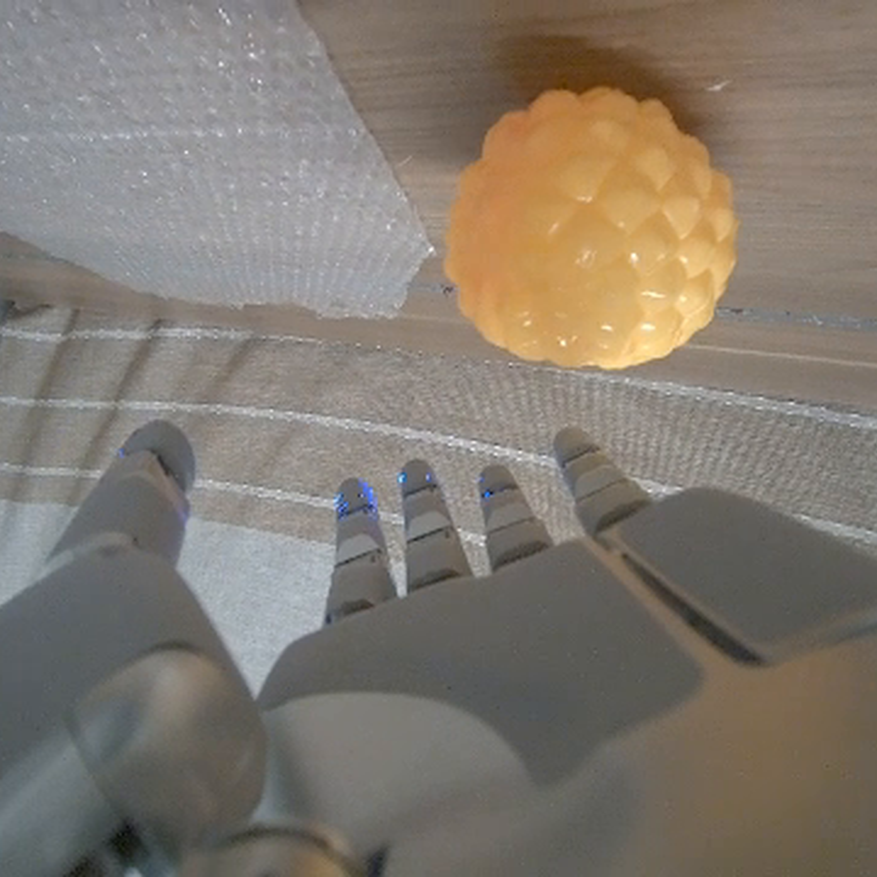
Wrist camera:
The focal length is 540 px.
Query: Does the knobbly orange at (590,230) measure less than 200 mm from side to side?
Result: yes
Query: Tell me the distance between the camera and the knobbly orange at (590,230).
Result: 159 mm
